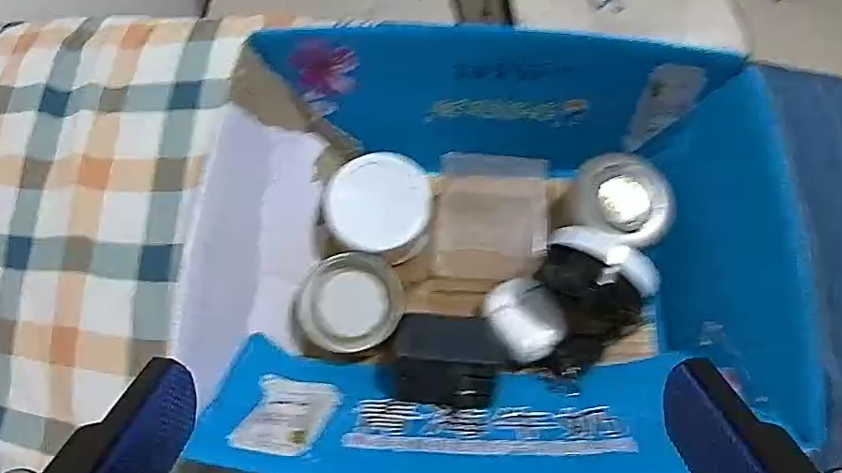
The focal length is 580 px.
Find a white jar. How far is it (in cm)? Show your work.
Location: (377, 203)
Edge pixels: (366, 252), (386, 152)
Apparent size = sqrt((386 - 366)**2 + (252 - 152)**2) = 102 px
Actual size ~ 7.0 cm
Distance = focal length * actual size / apparent size = 580 * 7.0 / 102 = 39.8 cm
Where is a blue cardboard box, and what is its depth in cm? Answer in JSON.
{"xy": [497, 442], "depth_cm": 28.1}
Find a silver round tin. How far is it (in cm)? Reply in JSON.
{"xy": [621, 198], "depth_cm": 35.4}
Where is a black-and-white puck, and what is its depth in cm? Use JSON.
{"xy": [596, 273], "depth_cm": 32.9}
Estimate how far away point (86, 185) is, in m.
0.43
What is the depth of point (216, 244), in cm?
31.7
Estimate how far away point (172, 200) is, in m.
0.43
